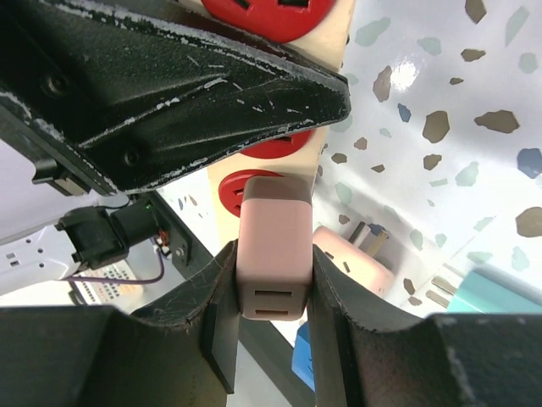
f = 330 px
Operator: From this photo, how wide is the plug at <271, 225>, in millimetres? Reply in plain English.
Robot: A grasp on the plug at <271, 225> requires a jaw opening of about 26 mm.
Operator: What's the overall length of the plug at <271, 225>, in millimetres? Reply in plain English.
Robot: The longest side of the plug at <271, 225> is approximately 55 mm.
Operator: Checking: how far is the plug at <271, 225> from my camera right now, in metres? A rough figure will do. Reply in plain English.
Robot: Relative to the camera, the plug at <271, 225> sits at a depth of 0.12 m.
